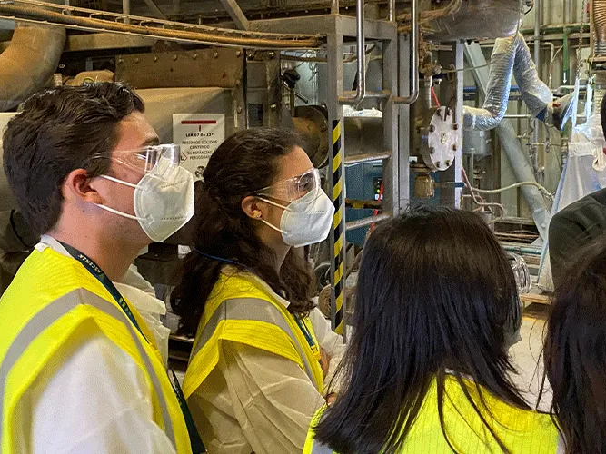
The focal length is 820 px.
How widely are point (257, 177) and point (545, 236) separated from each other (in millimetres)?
5336

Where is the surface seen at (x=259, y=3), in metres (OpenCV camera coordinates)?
(-0.23, -1.20, 4.43)

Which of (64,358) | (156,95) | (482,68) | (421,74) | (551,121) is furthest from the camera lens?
(482,68)

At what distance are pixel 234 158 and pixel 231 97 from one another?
217cm

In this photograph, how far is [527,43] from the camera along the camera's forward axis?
29.1 ft

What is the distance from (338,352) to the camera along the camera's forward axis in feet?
7.15

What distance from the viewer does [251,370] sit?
1.66 metres

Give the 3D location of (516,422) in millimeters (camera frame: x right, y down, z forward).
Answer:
(268, 246, 1020)

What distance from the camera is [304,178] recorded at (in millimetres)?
2025

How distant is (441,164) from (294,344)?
3.25m

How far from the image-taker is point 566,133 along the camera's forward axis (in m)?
6.92

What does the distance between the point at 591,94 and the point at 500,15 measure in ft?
3.27

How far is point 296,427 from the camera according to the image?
1641 mm

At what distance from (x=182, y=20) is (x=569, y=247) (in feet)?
11.2

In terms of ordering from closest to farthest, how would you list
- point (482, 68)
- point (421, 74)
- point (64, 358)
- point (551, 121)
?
point (64, 358) < point (421, 74) < point (551, 121) < point (482, 68)

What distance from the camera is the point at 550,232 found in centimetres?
208

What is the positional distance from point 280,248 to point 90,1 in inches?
127

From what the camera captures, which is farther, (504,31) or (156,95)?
(504,31)

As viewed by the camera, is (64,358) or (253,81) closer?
(64,358)

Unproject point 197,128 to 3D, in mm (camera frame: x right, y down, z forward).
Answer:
(-477, -448, 3783)

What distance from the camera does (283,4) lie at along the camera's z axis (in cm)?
432

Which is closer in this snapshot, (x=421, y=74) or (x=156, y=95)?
(x=156, y=95)

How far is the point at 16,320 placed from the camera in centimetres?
131
